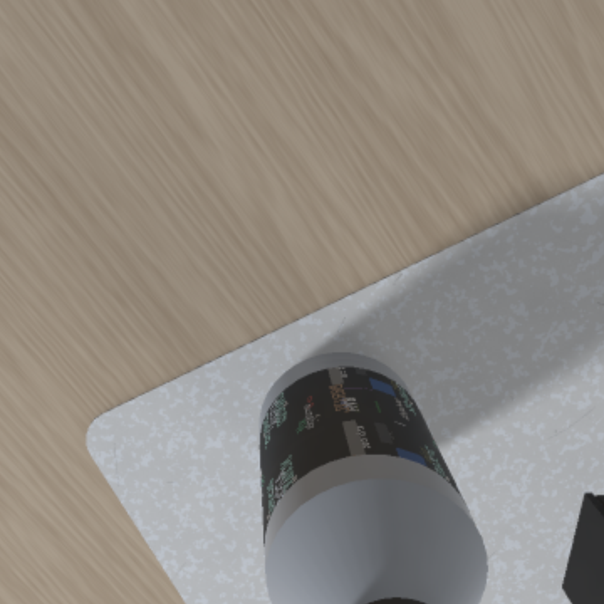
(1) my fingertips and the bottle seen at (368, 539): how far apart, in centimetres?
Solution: ~11.6 cm
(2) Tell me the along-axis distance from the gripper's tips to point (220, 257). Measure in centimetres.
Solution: ~20.3 cm
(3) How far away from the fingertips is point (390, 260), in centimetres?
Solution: ~21.1 cm
